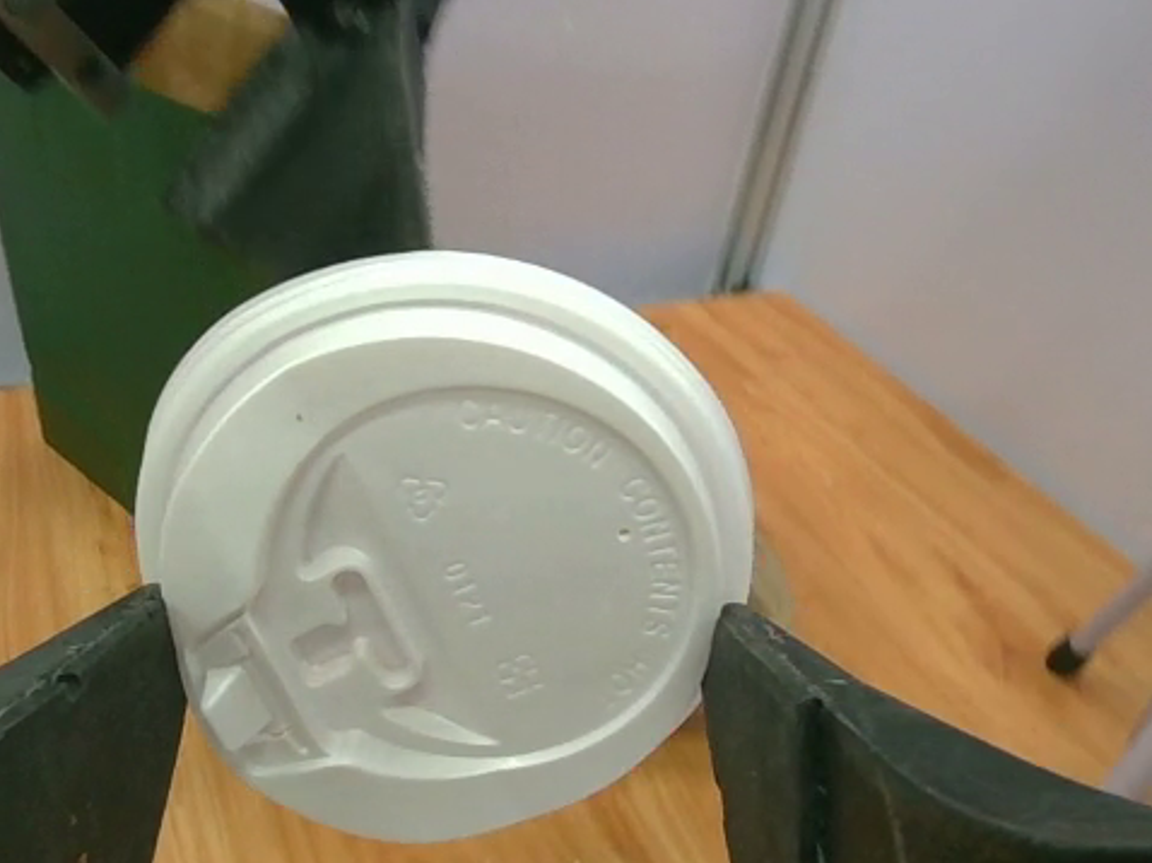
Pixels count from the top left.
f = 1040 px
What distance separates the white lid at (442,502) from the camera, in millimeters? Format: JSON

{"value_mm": 133}

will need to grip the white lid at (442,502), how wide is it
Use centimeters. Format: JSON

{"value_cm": 7.9}

